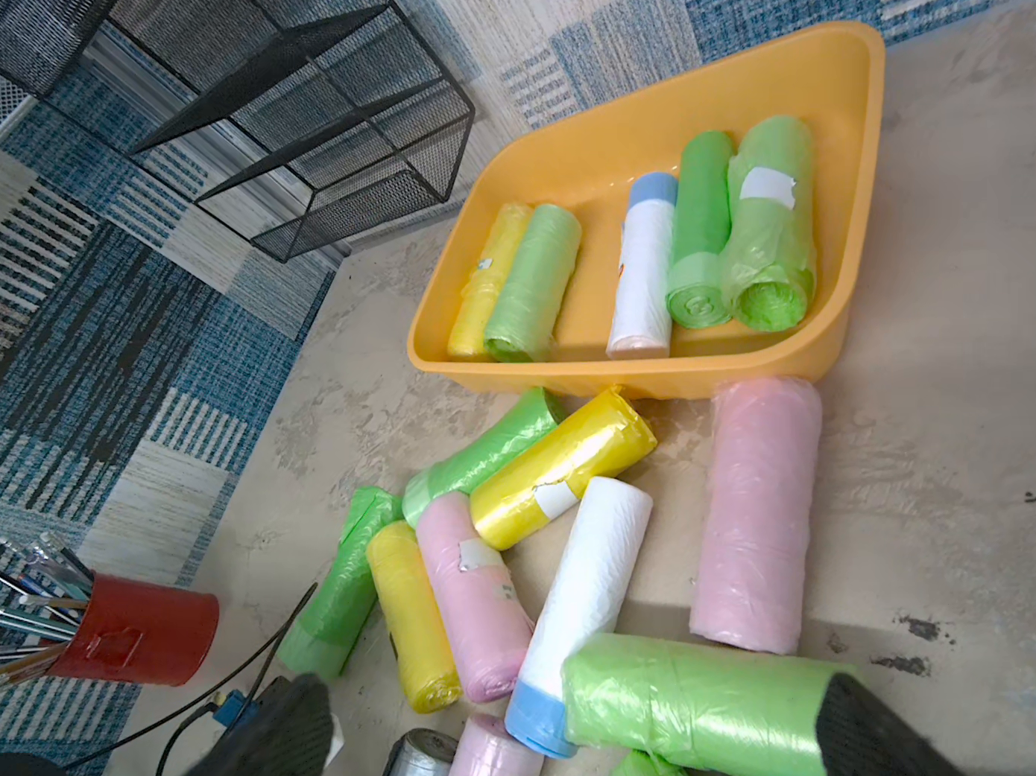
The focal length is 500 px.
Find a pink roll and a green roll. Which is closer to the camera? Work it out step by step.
Pink roll: at (747, 612), depth ≈ 24.0 cm
Green roll: at (529, 302), depth ≈ 42.3 cm
Comparison: 24.0 < 42.3
Closer to the camera: pink roll
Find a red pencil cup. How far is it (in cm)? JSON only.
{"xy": [146, 628], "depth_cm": 50.3}
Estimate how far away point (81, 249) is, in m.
0.60
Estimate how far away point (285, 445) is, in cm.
64.6
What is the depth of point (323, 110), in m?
0.62
